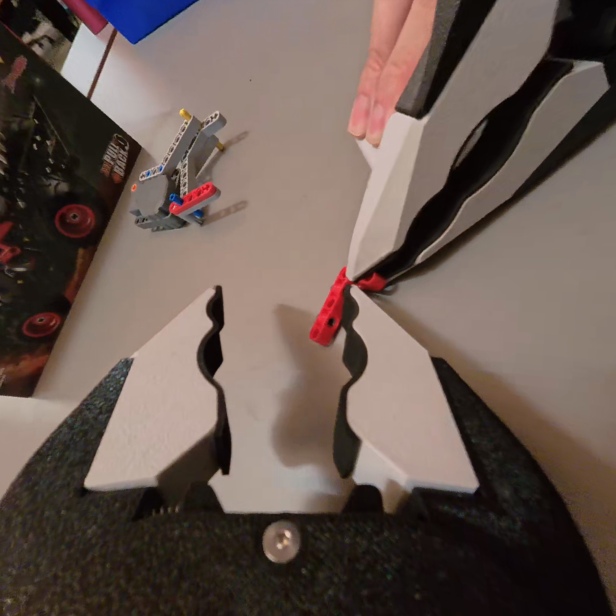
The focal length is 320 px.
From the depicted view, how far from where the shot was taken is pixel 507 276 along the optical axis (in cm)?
13.4

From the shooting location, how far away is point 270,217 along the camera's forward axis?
204 millimetres

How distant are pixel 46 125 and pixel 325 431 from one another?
1.033ft

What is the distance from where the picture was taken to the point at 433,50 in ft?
0.304

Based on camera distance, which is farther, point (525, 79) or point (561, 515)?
point (525, 79)

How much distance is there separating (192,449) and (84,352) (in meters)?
0.245

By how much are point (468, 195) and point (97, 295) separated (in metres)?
0.285

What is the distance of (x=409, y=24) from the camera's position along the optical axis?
111 mm

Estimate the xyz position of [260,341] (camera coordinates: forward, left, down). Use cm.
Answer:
(17.5, 2.8, 2.0)

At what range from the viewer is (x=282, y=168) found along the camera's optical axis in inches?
8.41

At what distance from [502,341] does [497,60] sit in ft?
0.295

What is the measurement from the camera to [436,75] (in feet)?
0.308

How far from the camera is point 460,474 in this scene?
6.5 cm

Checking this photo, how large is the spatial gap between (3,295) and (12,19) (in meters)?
2.085

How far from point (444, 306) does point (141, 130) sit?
0.354 m

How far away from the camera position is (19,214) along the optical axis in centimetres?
23.8

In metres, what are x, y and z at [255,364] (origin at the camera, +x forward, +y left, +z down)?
(0.171, 0.030, 0.032)

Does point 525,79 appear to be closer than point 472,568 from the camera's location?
No

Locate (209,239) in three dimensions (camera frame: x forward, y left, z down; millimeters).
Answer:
(223, 72, -48)

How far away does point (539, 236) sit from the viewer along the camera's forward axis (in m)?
0.134
